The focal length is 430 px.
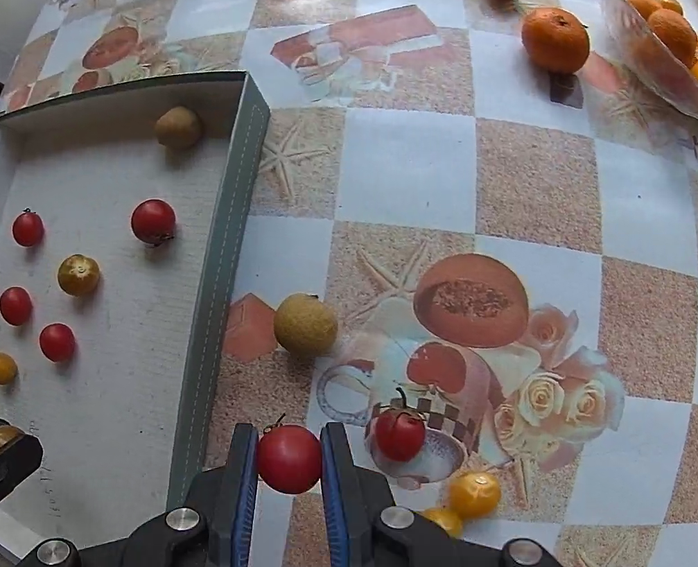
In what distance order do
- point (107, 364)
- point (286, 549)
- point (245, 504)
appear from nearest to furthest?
1. point (245, 504)
2. point (286, 549)
3. point (107, 364)

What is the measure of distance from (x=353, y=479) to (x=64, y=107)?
0.269 metres

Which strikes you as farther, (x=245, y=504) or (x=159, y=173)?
(x=159, y=173)

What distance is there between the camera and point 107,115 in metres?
0.220

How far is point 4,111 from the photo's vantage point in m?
0.260

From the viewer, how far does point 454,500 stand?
0.158 m

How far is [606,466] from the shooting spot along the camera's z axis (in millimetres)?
162

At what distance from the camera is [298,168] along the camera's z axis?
0.679 feet

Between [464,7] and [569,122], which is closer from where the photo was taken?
[569,122]

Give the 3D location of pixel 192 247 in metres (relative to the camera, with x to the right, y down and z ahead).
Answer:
(-0.078, -0.019, 0.204)

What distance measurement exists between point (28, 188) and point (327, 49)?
221mm

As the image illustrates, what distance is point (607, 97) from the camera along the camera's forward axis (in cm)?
19.2

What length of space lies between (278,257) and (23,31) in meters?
1.204

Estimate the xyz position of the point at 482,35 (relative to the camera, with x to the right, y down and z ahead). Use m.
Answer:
(0.081, -0.143, 0.208)

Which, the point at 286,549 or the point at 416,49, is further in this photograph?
the point at 416,49

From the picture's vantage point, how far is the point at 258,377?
0.627 feet

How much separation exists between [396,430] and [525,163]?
0.139 metres

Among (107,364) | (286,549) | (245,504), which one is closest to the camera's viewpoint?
(245,504)

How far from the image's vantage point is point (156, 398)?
0.627 feet

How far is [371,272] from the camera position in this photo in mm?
193

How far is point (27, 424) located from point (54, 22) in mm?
356

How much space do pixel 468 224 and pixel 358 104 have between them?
3.29 inches

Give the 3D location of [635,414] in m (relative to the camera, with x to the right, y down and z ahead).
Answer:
(0.140, 0.056, 0.164)
